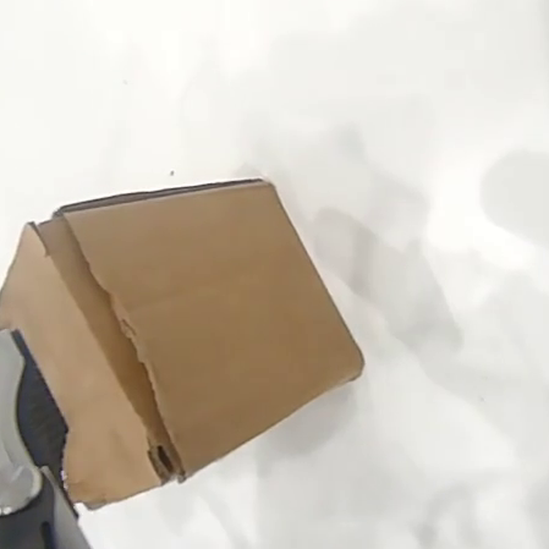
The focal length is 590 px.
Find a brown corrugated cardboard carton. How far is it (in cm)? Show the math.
Position in the image: (176, 322)
Edges: (116, 197), (227, 452)
Apparent size = sqrt((227 - 116)**2 + (452 - 197)**2) = 278 px
True size ~ 7.8 cm
Depth = focal length * true size / apparent size = 590 * 7.8 / 278 = 16.6 cm
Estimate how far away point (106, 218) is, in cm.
15.9
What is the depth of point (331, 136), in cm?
19.4
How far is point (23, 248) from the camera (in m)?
0.16
